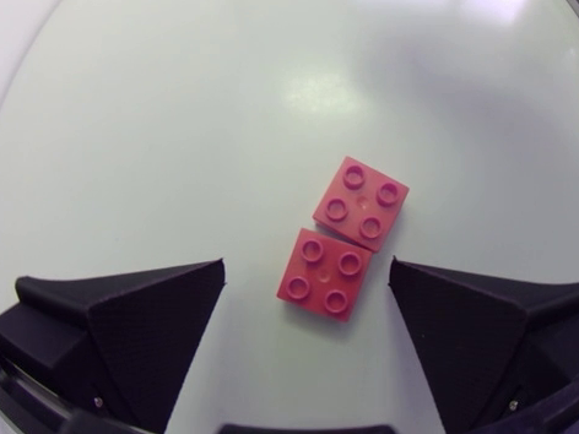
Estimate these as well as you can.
From where this photo was taken, how far away is pixel [440, 388]? Round it.
=> The depth is 6 cm.
So how far away from us is pixel [341, 70] in this picture? Round it.
=> That's 15 cm.
Please tell me the depth of pixel [135, 173] as seen from the camera. Round it.
=> It's 16 cm away.
Pixel [314, 376] is how far from the camera? Round it.
=> It's about 12 cm away.
Pixel [509, 318] from pixel [314, 376], distance? Round it.
=> About 10 cm apart.
Depth reading at pixel [163, 359]? Round it.
=> Estimated at 7 cm.
Determine whether pixel [509, 318] is positioned at a distance of less than 7.7 cm from the camera.
=> Yes
